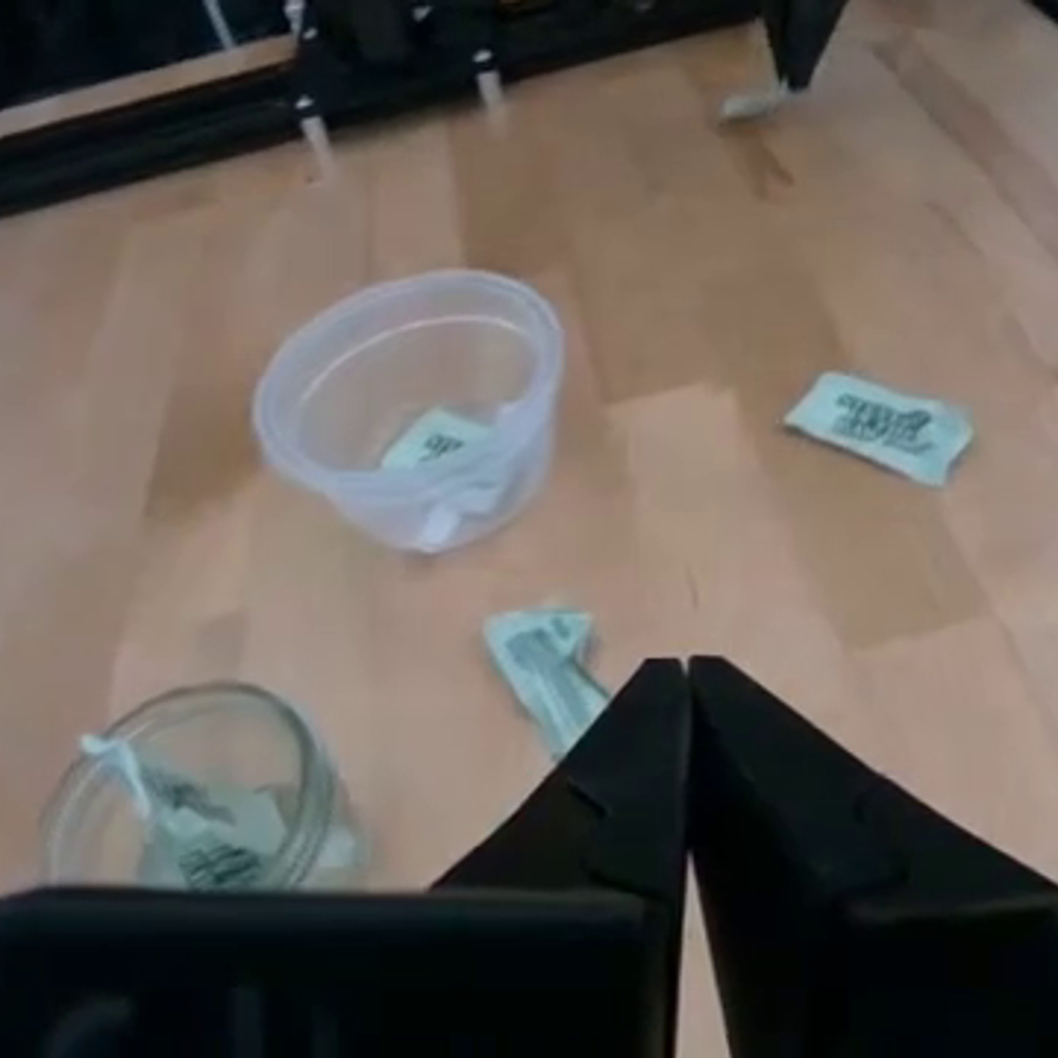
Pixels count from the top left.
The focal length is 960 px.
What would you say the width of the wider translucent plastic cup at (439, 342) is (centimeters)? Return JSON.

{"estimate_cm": 10.0}

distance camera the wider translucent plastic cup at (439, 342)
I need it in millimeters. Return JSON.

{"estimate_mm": 356}

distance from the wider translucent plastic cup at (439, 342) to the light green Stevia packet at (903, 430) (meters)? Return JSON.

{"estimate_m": 0.170}

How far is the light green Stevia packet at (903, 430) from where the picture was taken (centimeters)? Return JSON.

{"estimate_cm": 32.5}

